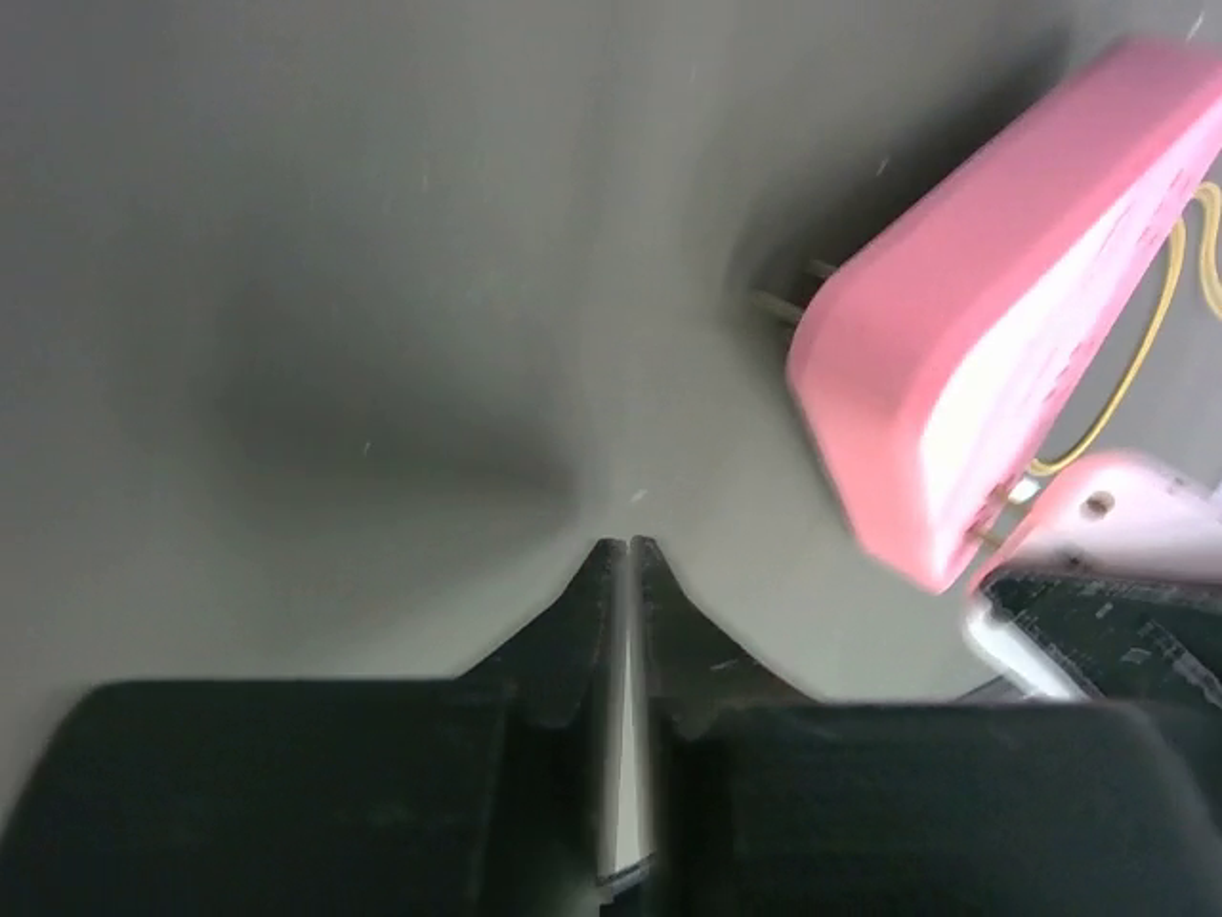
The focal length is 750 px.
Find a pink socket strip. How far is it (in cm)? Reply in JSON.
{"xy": [940, 354], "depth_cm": 12.6}
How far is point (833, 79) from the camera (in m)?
0.147
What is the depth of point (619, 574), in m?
0.124
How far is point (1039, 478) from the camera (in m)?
0.330
